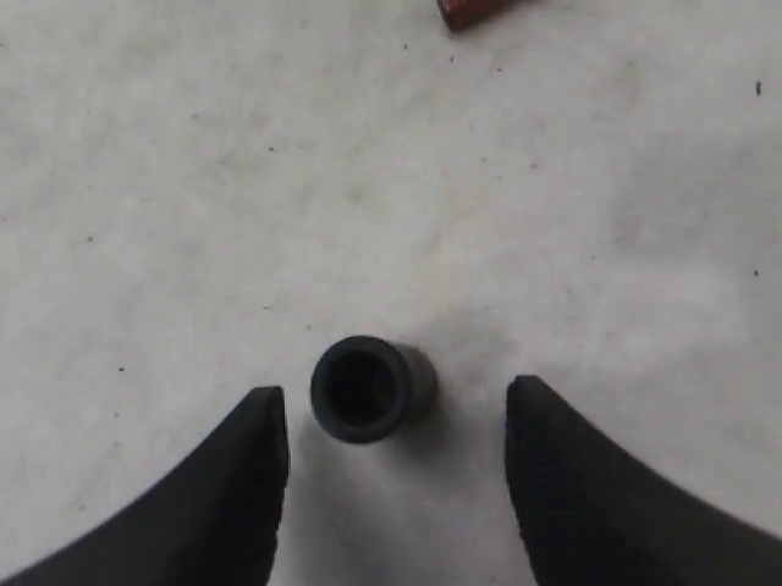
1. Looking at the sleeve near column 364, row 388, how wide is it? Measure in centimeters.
About 1.9 centimeters.
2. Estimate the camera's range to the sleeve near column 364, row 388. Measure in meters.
About 0.128 meters.
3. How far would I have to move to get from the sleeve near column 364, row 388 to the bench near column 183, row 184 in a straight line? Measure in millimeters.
About 71 millimeters.
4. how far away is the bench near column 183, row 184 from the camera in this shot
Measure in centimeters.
About 15.3 centimeters.
